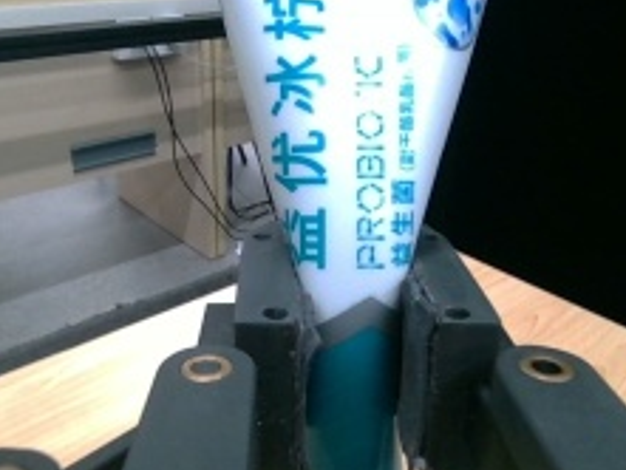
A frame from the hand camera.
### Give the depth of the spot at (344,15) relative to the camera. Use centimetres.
I'd estimate 7.9 centimetres.

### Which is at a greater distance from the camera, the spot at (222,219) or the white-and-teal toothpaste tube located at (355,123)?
The farther one is the spot at (222,219).

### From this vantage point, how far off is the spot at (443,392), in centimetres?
About 8.1 centimetres from the camera.

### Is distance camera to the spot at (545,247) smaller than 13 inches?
nope

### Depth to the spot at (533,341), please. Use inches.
The depth is 17.9 inches.

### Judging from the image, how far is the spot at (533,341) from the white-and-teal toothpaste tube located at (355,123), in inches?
Around 16.2 inches.

